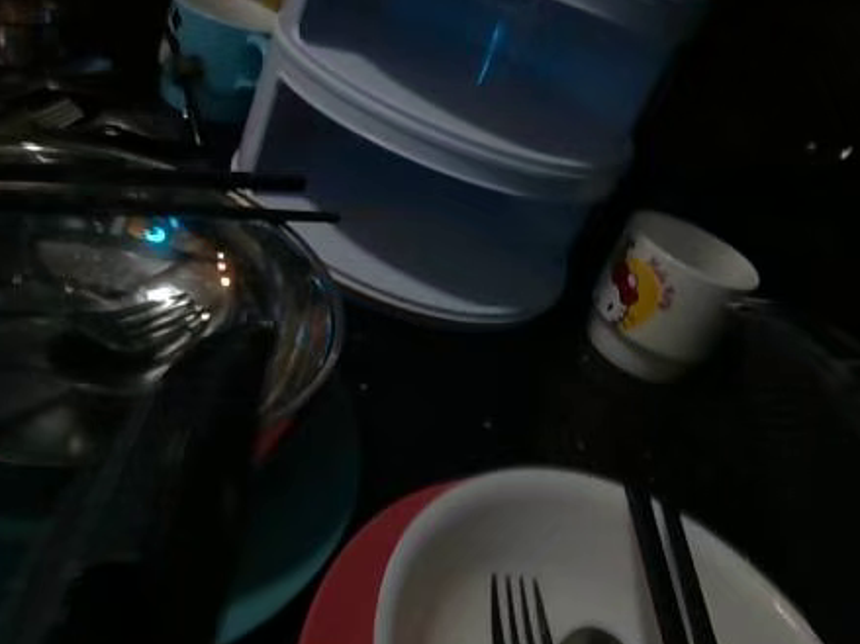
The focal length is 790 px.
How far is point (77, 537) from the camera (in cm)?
6.7
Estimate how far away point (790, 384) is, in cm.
9.0
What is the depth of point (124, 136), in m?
0.49
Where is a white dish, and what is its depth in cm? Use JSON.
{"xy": [549, 525], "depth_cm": 28.2}
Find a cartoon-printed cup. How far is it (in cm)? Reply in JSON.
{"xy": [672, 276], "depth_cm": 44.9}
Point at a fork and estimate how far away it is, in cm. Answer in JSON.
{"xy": [520, 623], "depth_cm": 26.5}
